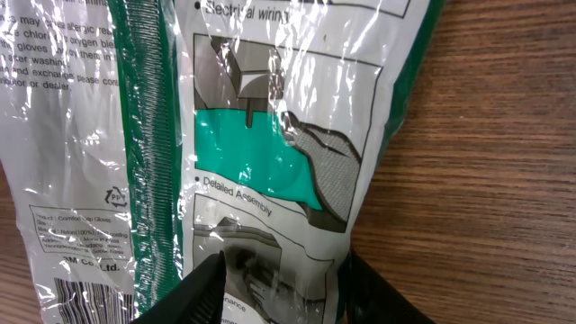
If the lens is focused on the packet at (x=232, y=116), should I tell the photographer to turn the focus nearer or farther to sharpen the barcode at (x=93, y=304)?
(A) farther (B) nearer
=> A
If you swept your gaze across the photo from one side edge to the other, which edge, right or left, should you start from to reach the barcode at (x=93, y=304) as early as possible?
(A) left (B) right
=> A
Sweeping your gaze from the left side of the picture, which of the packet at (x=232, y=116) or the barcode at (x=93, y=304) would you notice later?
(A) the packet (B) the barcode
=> A
